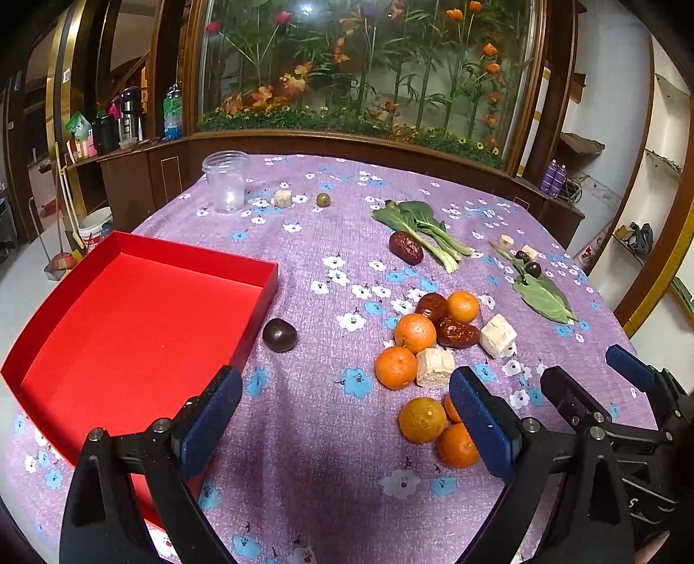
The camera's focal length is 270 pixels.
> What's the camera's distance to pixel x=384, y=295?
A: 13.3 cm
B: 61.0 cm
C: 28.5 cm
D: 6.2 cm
C
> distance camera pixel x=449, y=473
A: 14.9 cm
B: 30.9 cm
A
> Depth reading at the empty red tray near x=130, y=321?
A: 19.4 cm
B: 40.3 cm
A
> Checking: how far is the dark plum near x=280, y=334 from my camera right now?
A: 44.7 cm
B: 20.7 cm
B
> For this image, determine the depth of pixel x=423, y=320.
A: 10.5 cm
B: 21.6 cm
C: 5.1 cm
B
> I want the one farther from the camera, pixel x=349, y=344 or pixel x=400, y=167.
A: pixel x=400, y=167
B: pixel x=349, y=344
A
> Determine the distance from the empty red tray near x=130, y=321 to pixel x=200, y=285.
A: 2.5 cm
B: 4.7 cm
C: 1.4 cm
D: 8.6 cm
D
